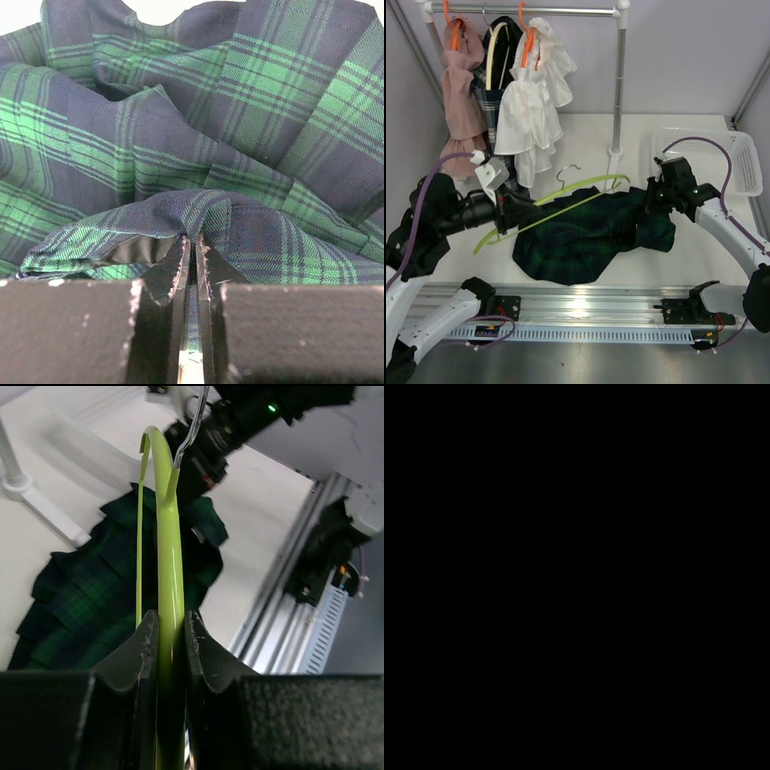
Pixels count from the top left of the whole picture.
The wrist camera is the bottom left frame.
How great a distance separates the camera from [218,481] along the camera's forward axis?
17.03 inches

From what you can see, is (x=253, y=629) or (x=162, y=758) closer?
(x=162, y=758)

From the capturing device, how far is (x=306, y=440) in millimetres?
785

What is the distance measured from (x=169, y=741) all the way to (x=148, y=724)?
0.032m

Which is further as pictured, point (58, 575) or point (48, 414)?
point (48, 414)

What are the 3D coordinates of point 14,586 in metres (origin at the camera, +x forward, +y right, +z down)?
(0.492, -0.288, 0.013)

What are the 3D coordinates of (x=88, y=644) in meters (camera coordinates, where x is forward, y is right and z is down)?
(0.425, -0.144, 0.091)

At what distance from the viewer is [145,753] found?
76mm

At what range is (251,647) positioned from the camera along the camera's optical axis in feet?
1.770

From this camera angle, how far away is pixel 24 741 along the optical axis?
0.099 feet

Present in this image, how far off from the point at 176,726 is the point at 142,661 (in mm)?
36

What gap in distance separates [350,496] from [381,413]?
0.317m

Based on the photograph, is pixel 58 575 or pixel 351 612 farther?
pixel 351 612

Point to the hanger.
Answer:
[172,578]

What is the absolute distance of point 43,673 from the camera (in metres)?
0.035

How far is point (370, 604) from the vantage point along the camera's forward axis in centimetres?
63.8

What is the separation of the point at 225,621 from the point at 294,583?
16.5 cm

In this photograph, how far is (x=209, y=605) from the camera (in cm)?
55.8
